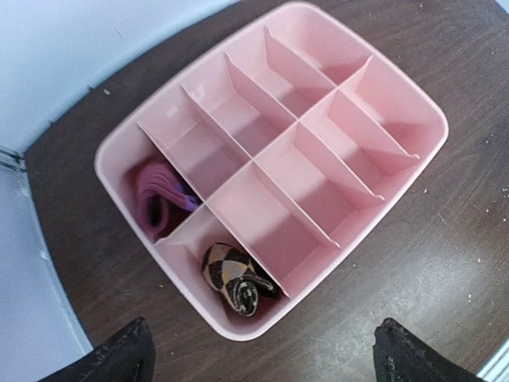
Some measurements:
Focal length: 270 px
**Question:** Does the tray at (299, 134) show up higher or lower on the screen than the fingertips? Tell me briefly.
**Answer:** In the image, the tray at (299, 134) appears higher than the fingertips.

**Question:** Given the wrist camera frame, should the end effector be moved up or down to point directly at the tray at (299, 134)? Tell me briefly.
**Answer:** Up, as the camera sees it.

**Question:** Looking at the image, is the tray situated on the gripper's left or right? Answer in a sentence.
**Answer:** For the tray, it's right.

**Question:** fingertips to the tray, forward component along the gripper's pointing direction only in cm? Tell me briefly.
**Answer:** 21.6 cm from the fingertips.

